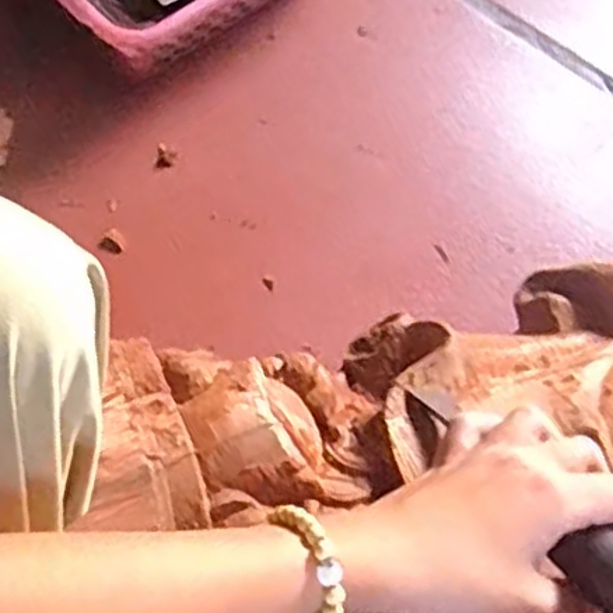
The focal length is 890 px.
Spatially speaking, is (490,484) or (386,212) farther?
(386,212)

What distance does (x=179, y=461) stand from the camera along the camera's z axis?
0.377 m

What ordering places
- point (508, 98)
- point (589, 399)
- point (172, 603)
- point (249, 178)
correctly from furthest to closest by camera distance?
point (508, 98), point (249, 178), point (589, 399), point (172, 603)

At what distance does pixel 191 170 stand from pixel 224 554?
1.492 ft

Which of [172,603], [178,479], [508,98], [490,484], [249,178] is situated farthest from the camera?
[508,98]

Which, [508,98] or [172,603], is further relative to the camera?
[508,98]

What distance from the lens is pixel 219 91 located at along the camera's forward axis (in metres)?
0.731

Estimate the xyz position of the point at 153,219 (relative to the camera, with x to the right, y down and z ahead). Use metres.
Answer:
(-0.118, -0.067, 0.668)

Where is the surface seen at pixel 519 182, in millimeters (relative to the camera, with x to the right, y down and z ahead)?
(168, -100, 739)

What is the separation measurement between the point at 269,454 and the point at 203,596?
0.121 m

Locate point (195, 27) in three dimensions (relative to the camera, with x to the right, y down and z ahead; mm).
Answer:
(-87, -218, 682)

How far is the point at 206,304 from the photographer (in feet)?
2.117

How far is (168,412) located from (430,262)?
354 mm

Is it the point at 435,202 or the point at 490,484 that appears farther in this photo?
the point at 435,202

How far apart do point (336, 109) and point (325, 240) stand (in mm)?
121

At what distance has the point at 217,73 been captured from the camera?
738mm

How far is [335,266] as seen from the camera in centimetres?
68.1

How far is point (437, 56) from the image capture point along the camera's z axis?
2.548ft

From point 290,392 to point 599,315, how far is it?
0.207 metres

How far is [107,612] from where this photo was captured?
261mm

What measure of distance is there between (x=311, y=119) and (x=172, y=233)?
157 mm

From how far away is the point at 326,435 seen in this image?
0.420 meters

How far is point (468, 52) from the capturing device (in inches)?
30.91
